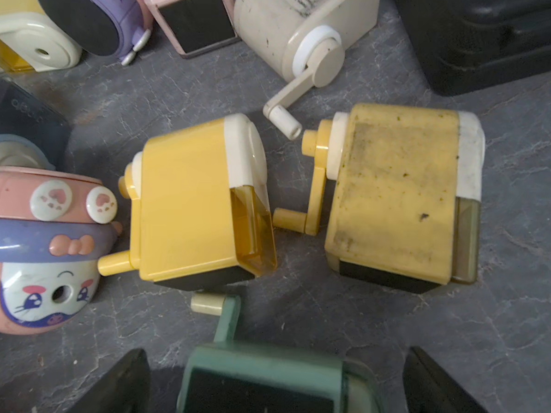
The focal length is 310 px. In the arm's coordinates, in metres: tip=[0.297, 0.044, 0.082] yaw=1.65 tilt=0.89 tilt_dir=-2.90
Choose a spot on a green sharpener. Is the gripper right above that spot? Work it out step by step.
Green sharpener: pixel (274, 408)
Spot straight below the gripper: (281, 377)
Gap right in the picture ≈ -0.002 m
Gap up in the picture ≈ -0.008 m
Picture right, in the arm's axes = (cos(yaw), sin(yaw)) = (cos(1.65), sin(1.65)) = (-0.079, 0.997)
Picture up, in the arm's axes = (-sin(yaw), cos(yaw)) = (-0.997, -0.079)
Move = gap right × picture right + gap up × picture up = -0.002 × (-0.079, 0.997) + (-0.008) × (-0.997, -0.079) = (0.008, -0.001) m
New position = tip + move = (0.297, 0.044) + (0.008, -0.001) = (0.305, 0.043) m
Length of the move = √(0.008² + (-0.001)²) = 0.008 m
Lined up (within 0.02 m)? 0.008 < 0.02, so yes
